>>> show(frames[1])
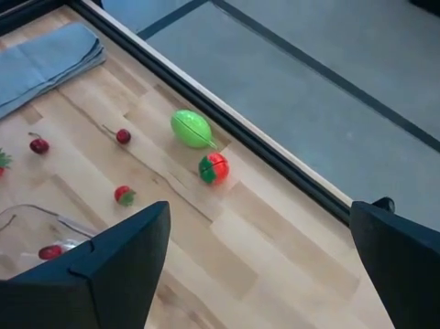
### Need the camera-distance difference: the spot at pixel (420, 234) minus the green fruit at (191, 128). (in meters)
-0.377 metres

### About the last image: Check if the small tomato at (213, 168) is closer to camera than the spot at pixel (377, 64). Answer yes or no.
yes

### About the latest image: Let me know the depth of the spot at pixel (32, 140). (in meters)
0.476 metres

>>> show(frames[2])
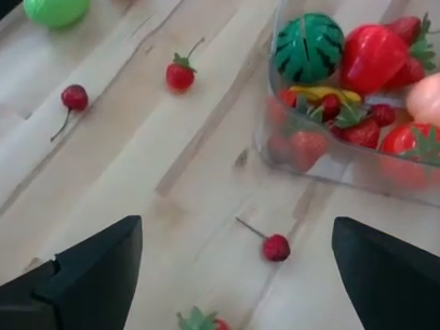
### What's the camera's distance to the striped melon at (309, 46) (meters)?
0.295 metres

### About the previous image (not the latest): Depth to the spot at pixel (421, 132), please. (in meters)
1.560 metres

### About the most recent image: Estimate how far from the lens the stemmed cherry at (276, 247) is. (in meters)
0.275 metres

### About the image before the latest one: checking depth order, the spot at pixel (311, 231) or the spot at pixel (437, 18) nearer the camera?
the spot at pixel (311, 231)

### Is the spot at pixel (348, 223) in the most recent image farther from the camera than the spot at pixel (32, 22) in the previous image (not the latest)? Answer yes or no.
no

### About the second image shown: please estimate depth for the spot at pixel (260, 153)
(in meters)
0.318 metres

